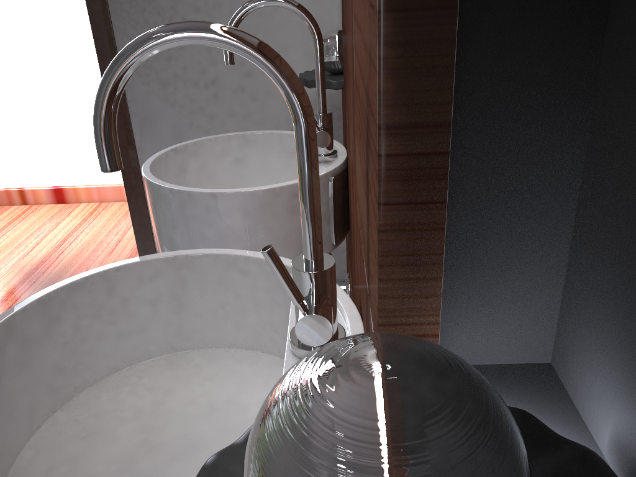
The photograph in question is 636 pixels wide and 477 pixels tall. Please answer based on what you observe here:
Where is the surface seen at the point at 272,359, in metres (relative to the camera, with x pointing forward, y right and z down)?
(0.77, -0.06, 0.17)

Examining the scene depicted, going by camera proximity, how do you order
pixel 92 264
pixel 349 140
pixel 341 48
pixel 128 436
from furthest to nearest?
pixel 92 264
pixel 341 48
pixel 349 140
pixel 128 436

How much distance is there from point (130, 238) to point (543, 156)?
2.79 m

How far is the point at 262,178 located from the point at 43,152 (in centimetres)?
246

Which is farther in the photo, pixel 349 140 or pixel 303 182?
pixel 349 140

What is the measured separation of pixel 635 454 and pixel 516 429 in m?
0.12

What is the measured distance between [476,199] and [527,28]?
0.31ft

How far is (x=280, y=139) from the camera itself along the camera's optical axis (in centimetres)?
130

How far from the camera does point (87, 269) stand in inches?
102

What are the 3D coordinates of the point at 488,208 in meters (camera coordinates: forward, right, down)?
(0.32, 0.10, -0.02)

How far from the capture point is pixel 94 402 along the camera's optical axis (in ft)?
2.32

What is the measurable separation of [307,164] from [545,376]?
0.24m

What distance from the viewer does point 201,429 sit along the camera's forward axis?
0.66m

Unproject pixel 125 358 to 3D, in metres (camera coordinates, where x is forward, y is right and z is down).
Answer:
(0.76, -0.27, 0.17)

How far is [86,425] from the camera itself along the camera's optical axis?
670mm

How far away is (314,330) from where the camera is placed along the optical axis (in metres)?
0.49

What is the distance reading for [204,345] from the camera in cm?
80

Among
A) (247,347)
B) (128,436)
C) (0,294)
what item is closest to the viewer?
(128,436)

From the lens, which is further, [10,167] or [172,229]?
[10,167]

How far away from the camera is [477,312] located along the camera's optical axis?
35 centimetres

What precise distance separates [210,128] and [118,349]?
3.13 feet

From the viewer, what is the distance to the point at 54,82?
3095 mm

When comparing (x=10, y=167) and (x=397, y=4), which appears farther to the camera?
(x=10, y=167)
